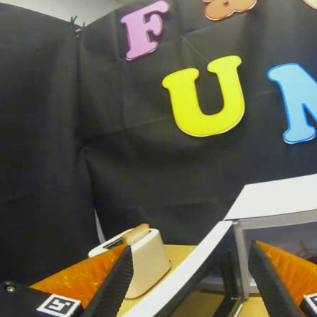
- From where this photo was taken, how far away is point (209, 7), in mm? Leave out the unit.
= 782
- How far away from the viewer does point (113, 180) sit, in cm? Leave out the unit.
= 98.1
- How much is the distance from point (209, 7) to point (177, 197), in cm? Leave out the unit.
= 91.0
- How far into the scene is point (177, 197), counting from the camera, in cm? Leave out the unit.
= 87.1
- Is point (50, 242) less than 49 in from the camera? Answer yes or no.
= Yes
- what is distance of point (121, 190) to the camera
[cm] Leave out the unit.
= 97.1
